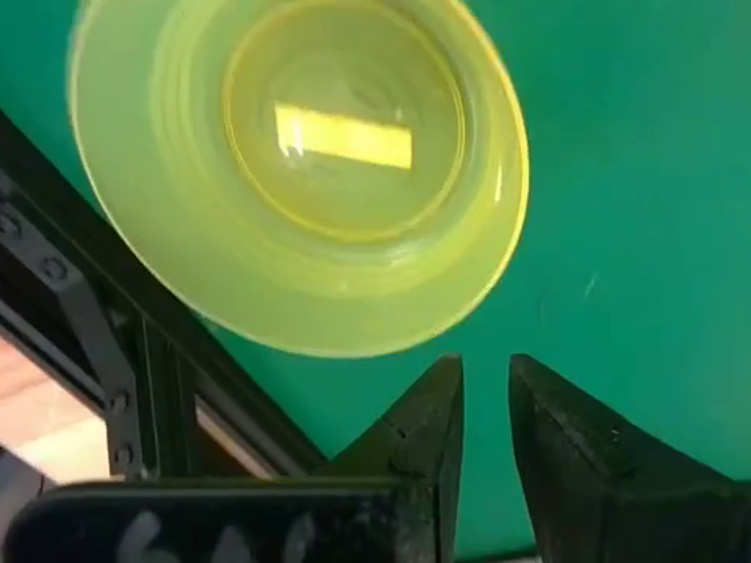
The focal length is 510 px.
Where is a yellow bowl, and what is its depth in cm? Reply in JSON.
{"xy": [301, 130], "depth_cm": 16.4}
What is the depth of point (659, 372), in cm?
23.7
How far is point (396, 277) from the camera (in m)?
0.177
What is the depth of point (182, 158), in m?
0.163
